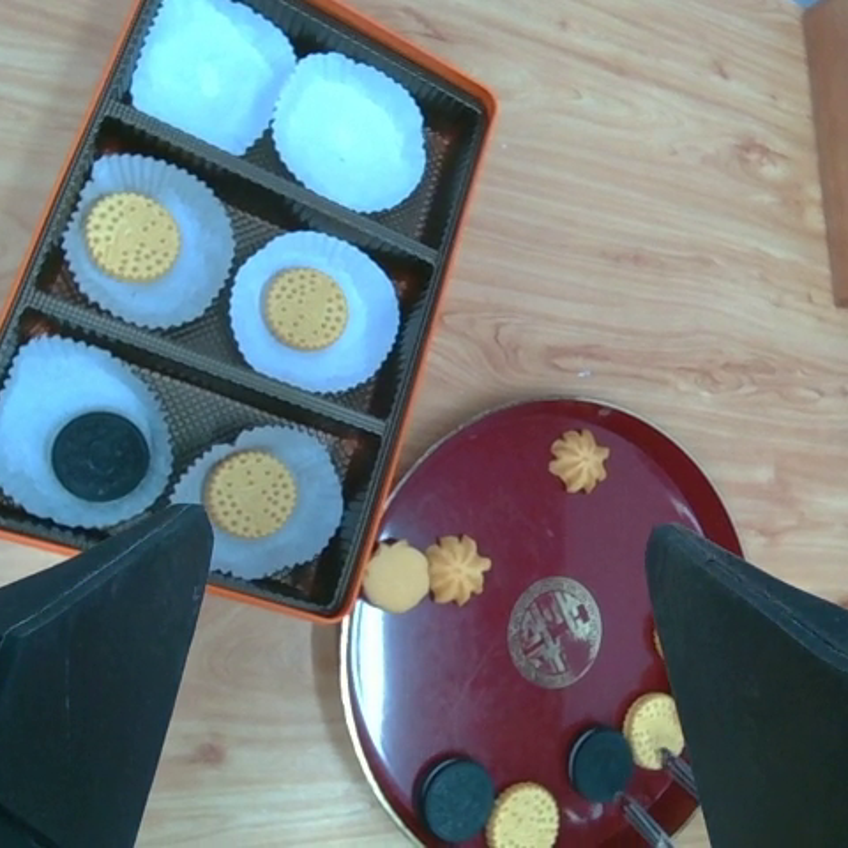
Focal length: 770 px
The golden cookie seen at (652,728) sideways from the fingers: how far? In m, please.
0.148 m to the right.

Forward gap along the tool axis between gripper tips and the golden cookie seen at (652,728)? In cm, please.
9.3 cm.

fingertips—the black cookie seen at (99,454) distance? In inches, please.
11.2 in.

